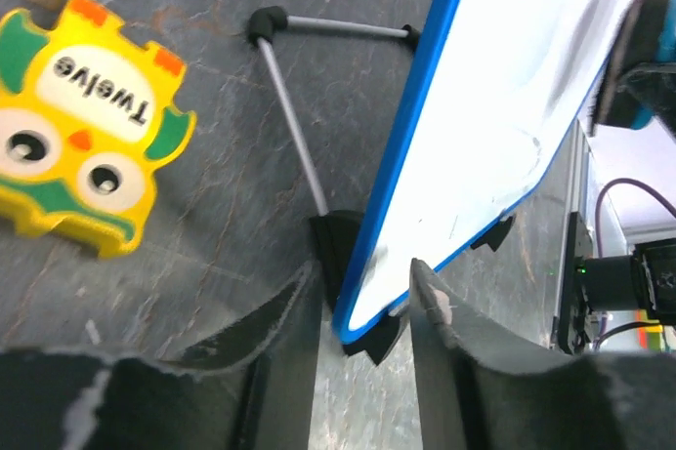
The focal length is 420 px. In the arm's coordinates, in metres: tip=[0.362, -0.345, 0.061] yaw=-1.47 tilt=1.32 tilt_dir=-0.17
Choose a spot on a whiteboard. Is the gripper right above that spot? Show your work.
Whiteboard: at (517, 37)
Going straight down, the gripper lands at: (364, 269)
Error right in the image ≈ 0.020 m
Error up in the image ≈ 0.078 m
Image right, in the arm's axes = (cos(yaw), sin(yaw)) = (cos(-1.47), sin(-1.47)) = (0.101, -0.995)
Image up, in the arm's axes = (-sin(yaw), cos(yaw)) = (0.995, 0.101)
Move = error right × image right + error up × image up = 0.020 × (0.101, -0.995) + 0.078 × (0.995, 0.101) = (0.080, -0.012) m
Goal = tip + move = (0.362, -0.345) + (0.080, -0.012) = (0.442, -0.357) m
Length of the move = √(0.080² + (-0.012)²) = 0.081 m
Lined up (within 0.02 m)? 0.081 ≥ 0.02, so no
